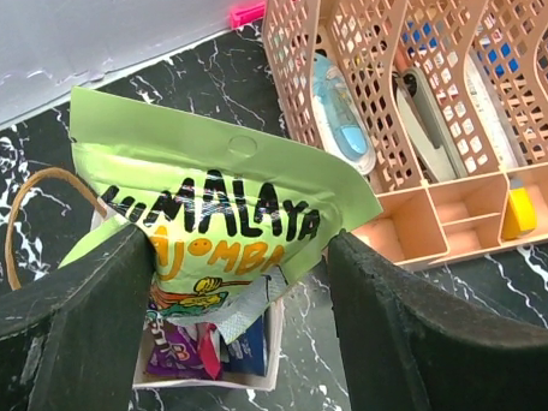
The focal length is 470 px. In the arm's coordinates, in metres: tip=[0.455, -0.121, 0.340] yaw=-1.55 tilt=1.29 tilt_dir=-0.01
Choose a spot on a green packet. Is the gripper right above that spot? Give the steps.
Green packet: at (231, 201)
Where the gripper would land: (239, 237)
Offset right in the picture ≈ -0.004 m
Offset up in the picture ≈ 0.004 m
Picture right, in the arm's axes = (cos(yaw), sin(yaw)) = (cos(-1.55), sin(-1.55)) = (0.021, -1.000)
Picture up, in the arm's axes = (-sin(yaw), cos(yaw)) = (1.000, 0.021)
Move = offset right × picture right + offset up × picture up = -0.004 × (0.021, -1.000) + 0.004 × (1.000, 0.021) = (0.004, 0.004) m
Target = tip + move = (0.455, -0.121) + (0.004, 0.004) = (0.459, -0.117) m
Distance to move = √(0.004² + 0.004²) = 0.006 m
Lined up (within 0.02 m)? 0.006 < 0.02, so yes
